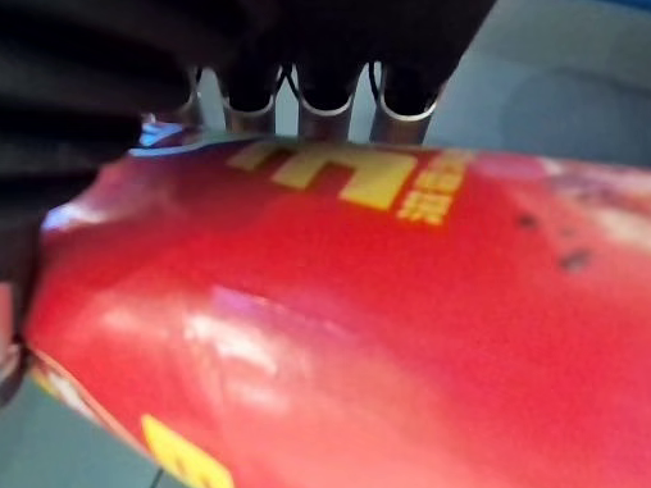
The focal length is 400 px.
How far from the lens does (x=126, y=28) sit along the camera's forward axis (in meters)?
0.047

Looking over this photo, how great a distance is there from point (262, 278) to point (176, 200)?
0.091 ft

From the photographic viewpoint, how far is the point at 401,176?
72 millimetres

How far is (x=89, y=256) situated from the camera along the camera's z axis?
0.072 m

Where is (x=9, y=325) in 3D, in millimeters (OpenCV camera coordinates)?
(-59, 15, 70)

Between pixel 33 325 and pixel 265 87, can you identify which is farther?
pixel 265 87

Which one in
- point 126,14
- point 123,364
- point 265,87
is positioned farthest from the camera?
point 265,87

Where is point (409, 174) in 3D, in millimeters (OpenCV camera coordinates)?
(14, -12, 72)

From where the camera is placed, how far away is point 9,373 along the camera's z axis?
0.247ft

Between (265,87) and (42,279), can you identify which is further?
(265,87)

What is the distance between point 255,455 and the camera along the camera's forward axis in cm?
5.8

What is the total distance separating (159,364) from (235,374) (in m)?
0.015

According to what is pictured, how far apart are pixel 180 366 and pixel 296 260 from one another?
0.084ft

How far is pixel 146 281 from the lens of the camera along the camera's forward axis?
0.220 ft

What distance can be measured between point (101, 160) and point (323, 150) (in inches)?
1.61

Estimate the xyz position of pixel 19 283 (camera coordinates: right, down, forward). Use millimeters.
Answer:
(-55, 7, 68)

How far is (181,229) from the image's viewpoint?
7.1cm

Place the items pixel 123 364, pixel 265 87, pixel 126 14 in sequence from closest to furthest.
pixel 126 14 < pixel 123 364 < pixel 265 87

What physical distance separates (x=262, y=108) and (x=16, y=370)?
9.2 cm

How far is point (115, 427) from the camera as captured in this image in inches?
2.85

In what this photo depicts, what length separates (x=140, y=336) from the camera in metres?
0.065

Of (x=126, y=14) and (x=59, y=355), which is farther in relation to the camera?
(x=59, y=355)

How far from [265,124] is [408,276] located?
8.6 cm
